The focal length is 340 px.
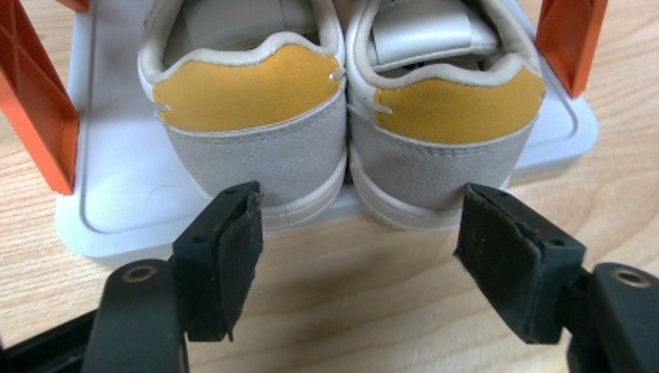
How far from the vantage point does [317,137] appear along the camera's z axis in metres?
0.089

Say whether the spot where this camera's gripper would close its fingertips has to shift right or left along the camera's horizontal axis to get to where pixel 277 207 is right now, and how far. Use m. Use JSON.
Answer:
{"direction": "left", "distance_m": 0.027}

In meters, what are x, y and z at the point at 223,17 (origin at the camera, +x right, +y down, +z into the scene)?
(-0.029, -0.046, 0.090)

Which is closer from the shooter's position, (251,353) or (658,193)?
(251,353)

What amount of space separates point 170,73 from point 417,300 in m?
0.116

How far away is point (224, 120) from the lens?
8.0cm

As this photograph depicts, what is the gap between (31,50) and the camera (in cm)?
13.0

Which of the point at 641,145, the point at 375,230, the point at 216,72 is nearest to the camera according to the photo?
the point at 216,72

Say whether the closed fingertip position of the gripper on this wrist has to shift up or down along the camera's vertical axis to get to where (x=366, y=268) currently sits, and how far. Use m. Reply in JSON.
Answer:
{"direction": "down", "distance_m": 0.026}

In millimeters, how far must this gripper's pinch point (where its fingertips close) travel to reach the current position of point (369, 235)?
35

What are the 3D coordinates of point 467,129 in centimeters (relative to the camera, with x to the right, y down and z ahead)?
(3.3, -1.4, 8.1)

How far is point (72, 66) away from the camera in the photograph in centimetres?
16.5

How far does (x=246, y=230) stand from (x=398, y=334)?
3.13 inches

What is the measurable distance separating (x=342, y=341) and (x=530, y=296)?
0.077 meters

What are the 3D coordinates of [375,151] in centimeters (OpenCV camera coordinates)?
(1.3, -1.0, 9.3)

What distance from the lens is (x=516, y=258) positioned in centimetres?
7.4

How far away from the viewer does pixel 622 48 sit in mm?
198

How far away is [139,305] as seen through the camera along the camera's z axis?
5.6cm

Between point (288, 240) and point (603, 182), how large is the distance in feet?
0.495

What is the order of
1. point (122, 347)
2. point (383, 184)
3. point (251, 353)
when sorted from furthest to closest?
point (251, 353), point (383, 184), point (122, 347)

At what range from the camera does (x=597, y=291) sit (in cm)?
6.1

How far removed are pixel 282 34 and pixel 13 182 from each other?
154mm

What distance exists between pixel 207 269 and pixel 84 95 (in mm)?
142

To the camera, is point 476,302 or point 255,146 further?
point 476,302

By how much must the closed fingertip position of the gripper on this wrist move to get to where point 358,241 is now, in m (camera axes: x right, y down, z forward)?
(0.003, 0.016, 0.030)

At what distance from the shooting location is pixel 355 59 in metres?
0.086
